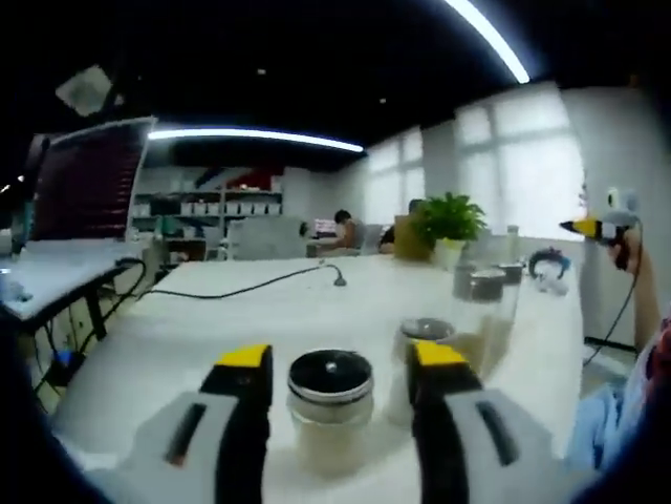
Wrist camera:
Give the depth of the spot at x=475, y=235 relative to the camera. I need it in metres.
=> 0.946
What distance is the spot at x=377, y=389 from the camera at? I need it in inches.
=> 7.4
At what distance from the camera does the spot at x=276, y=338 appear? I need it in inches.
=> 11.4
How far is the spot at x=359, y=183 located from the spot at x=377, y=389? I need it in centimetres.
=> 499.4
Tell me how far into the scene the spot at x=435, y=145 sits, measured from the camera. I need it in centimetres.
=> 283.4
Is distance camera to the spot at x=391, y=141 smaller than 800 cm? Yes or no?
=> Yes.
